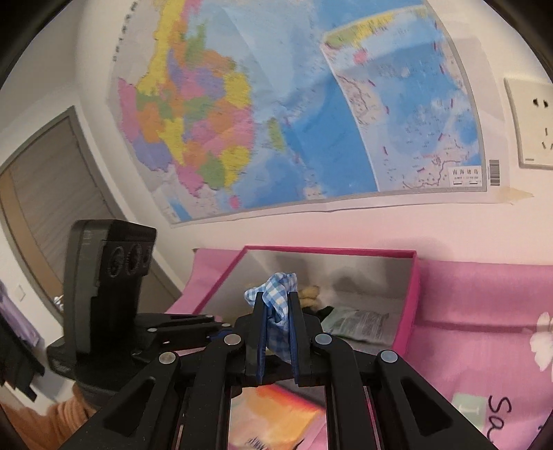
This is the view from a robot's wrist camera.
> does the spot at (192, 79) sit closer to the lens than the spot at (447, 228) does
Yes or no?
no
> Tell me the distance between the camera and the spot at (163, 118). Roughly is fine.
The depth of the spot at (163, 118) is 0.36 m.
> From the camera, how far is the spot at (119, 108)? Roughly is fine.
The depth of the spot at (119, 108) is 0.46 m.
